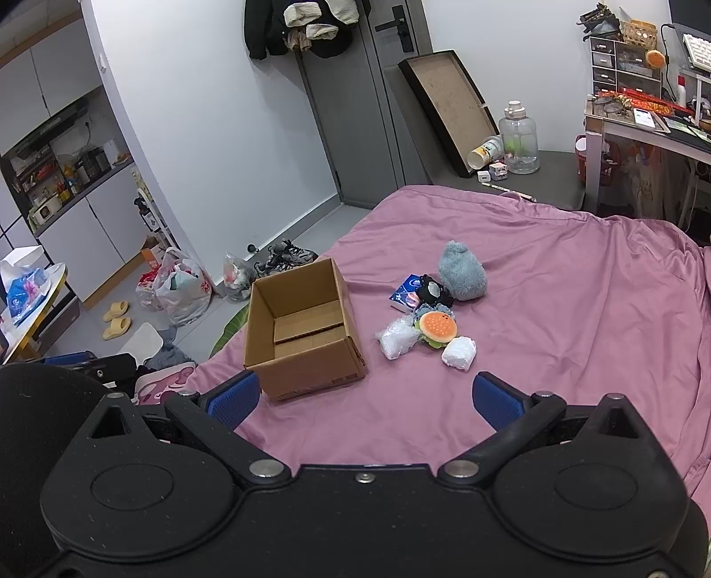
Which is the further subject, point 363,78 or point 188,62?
point 363,78

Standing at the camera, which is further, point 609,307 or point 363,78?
point 363,78

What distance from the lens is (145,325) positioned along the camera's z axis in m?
1.546

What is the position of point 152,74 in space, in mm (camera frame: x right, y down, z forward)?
(-895, -921, 949)

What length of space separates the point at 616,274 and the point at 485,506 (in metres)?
0.602

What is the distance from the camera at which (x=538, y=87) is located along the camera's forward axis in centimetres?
88.8

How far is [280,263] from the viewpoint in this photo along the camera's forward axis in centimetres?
148.5

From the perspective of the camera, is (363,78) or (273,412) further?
(363,78)

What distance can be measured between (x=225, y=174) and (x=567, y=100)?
4.854ft

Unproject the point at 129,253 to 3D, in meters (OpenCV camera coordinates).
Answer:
(-1.863, -0.321, 2.124)

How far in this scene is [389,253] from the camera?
69.8cm

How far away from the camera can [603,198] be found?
808mm

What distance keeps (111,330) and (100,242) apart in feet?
2.819

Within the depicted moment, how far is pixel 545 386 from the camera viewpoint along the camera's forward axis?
1.250ft

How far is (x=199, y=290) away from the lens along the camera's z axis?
57.68 inches

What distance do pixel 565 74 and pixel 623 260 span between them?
30.15 inches

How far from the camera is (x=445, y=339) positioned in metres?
0.469

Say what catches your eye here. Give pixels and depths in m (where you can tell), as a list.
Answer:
- cluttered desk [644, 119]
- clear plastic bag [397, 336]
- small black toy [431, 289]: 0.553 m
- white pouch [458, 352]: 0.442 m
- water jug [519, 138]
- pink bedsheet [555, 276]: 0.524 m
